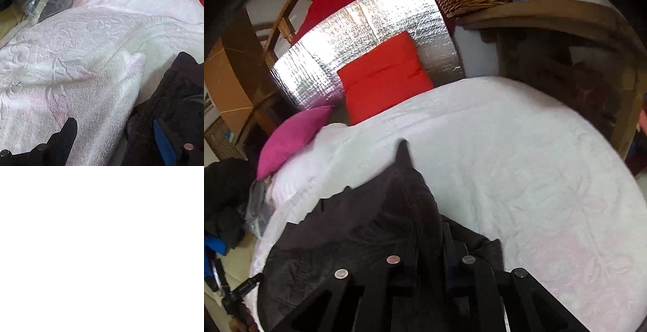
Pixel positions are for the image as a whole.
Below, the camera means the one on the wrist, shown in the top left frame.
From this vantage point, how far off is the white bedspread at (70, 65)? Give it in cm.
22.5 cm.
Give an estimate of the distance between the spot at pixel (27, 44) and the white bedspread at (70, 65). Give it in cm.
15.8 cm.
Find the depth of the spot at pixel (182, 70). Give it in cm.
16.3 cm.
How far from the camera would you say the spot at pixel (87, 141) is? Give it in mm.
149 mm.
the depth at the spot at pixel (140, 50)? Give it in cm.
22.3 cm.
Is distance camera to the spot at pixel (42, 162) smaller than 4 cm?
No.
